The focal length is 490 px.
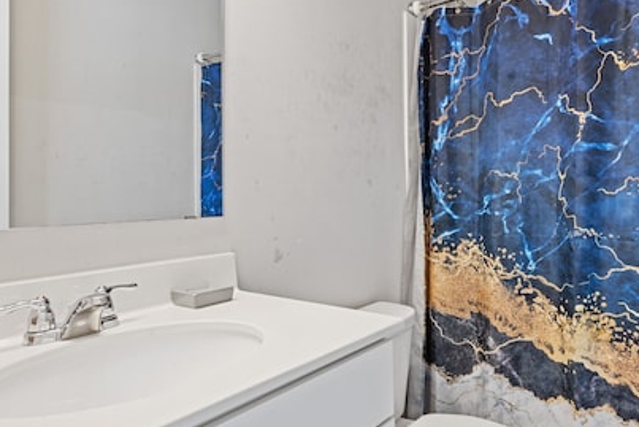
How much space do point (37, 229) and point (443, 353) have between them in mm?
1430

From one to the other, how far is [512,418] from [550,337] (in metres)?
0.34

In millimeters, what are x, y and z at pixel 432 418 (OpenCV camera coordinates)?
(380, 681, 1623)

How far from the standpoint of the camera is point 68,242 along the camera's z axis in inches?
42.1

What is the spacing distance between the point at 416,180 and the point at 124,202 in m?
1.15

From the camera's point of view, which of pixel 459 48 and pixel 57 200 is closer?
pixel 57 200

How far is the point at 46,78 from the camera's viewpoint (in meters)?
1.04

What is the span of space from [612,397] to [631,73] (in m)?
1.02

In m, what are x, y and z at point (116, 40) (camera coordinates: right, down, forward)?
(-0.44, -0.38, 1.14)

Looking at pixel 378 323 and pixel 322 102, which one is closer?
pixel 378 323

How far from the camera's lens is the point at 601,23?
1434 millimetres

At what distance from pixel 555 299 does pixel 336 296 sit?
743 millimetres

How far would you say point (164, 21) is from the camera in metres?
1.21

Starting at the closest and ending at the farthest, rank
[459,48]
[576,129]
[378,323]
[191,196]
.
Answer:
[378,323]
[191,196]
[576,129]
[459,48]

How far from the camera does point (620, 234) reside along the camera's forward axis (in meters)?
1.42

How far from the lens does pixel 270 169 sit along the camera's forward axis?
1.41 meters

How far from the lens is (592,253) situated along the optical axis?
58.3 inches

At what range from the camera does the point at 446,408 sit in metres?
1.88

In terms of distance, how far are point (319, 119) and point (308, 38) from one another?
247 millimetres

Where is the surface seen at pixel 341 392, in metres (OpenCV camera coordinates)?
(0.04, 0.31, 0.86)

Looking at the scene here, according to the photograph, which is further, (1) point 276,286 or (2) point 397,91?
(2) point 397,91

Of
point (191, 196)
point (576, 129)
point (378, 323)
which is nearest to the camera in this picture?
point (378, 323)

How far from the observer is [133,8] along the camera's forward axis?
1.17 metres
